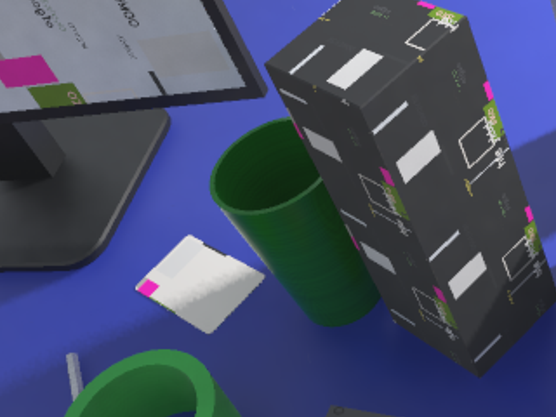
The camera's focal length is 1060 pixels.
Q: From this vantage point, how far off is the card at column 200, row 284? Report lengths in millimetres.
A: 709 millimetres
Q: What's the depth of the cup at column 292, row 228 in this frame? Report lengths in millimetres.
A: 566 millimetres
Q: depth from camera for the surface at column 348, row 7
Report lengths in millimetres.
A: 500 millimetres
